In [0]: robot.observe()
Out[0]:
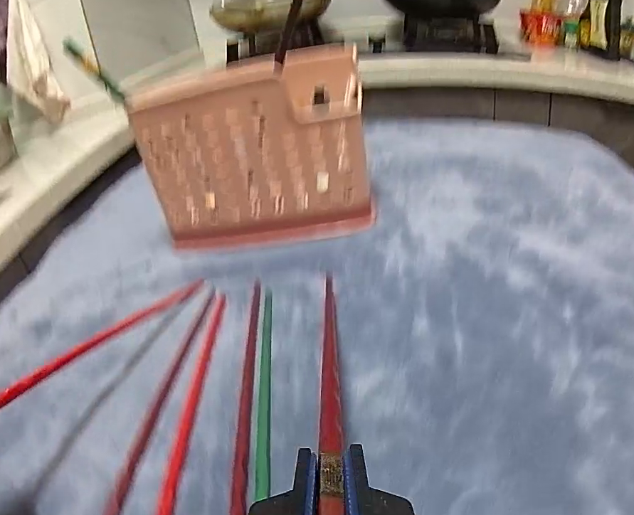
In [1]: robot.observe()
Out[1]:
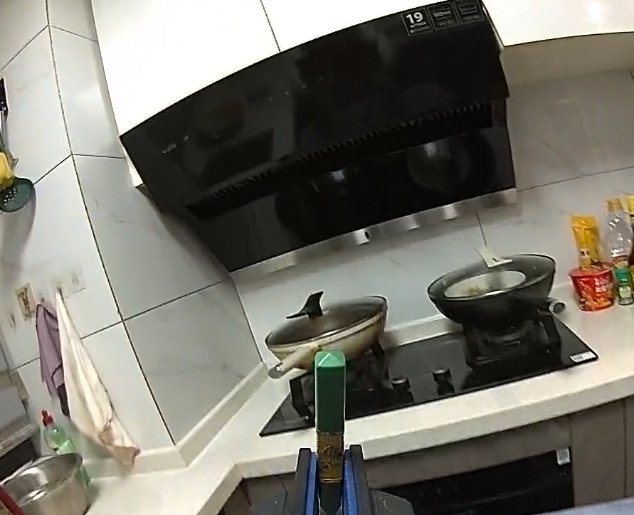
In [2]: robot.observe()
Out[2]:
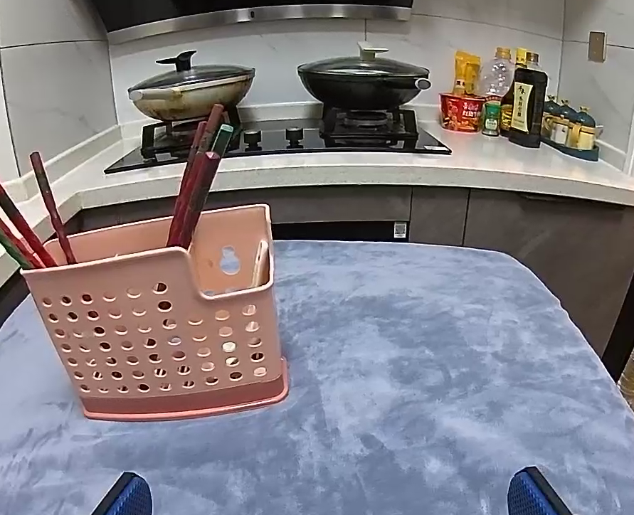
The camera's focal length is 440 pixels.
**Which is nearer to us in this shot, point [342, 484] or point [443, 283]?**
point [342, 484]

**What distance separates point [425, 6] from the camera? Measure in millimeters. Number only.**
1192

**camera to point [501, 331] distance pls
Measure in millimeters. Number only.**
402

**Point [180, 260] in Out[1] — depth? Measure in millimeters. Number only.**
1184

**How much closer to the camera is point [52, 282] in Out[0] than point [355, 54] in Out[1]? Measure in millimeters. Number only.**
482

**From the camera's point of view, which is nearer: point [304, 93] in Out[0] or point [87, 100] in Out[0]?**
point [304, 93] in Out[0]

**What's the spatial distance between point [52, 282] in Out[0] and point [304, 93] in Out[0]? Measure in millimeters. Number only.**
312

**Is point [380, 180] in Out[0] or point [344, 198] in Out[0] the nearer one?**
point [344, 198] in Out[0]

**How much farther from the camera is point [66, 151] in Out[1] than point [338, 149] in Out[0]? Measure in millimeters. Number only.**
538

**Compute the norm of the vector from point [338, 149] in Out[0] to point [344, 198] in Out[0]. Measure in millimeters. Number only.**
43

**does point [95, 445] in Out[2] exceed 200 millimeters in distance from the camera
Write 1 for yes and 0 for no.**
1

